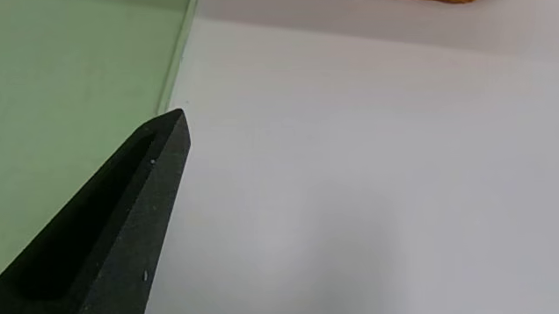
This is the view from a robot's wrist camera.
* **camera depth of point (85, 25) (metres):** 0.34
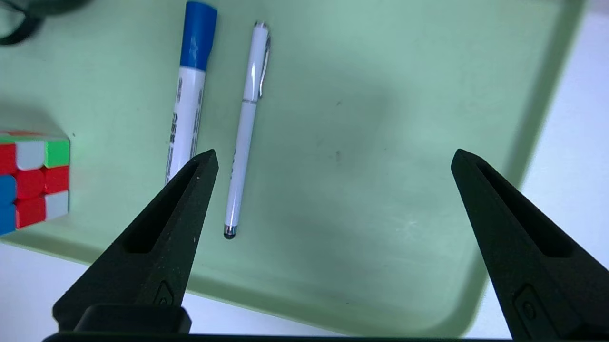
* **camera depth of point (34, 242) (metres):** 0.22
